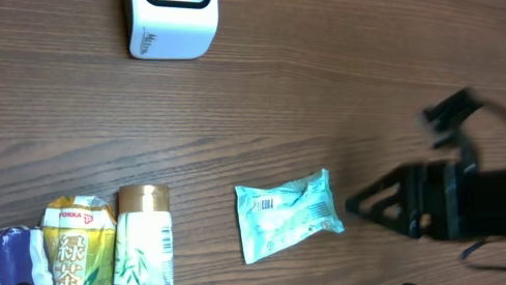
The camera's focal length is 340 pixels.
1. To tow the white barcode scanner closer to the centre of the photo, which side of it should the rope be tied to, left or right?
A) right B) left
A)
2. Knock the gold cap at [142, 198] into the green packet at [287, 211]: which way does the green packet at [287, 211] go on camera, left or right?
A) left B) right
B)
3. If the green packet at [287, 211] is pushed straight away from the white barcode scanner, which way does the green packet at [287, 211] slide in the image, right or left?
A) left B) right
B)
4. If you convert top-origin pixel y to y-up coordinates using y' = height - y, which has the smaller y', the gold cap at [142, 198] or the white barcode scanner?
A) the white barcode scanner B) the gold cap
B)
